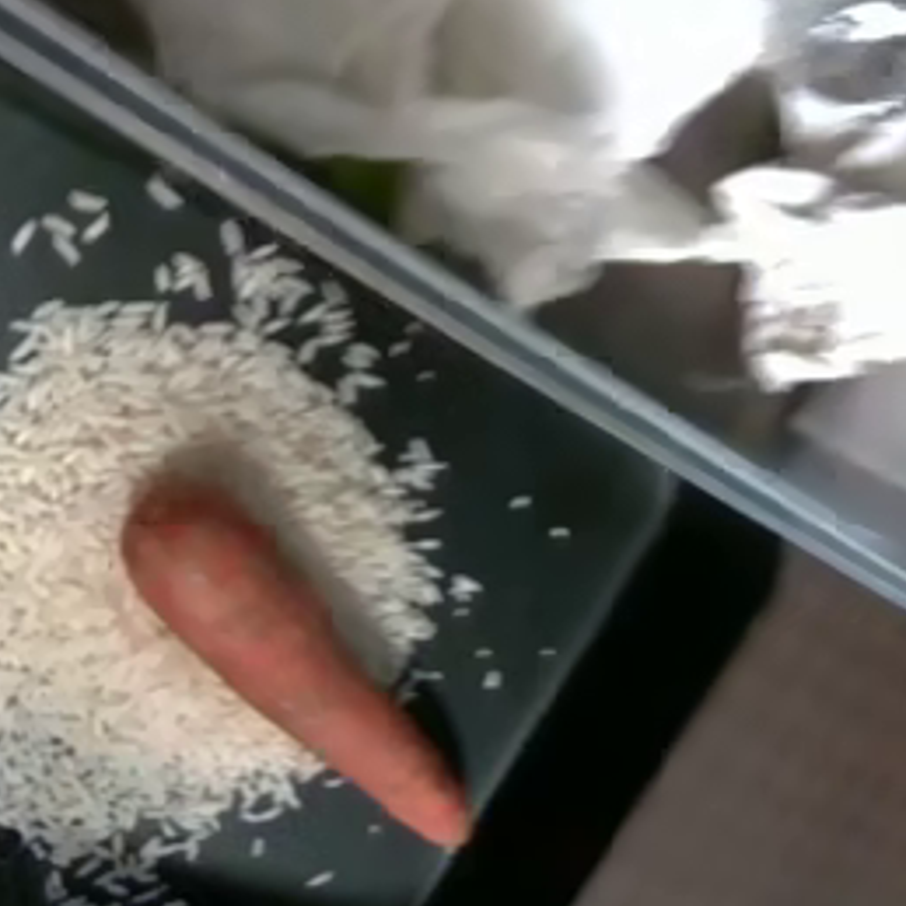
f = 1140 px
Suppose a robot must pull the carrot, not push it, so it ends up further off-centre in the image. Which side of the carrot should the gripper hold, right or left?
A. right
B. left
Answer:
B. left
Which half of the photo could be discarded by mistake without losing the carrot, right or left?
A. right
B. left
Answer:
A. right
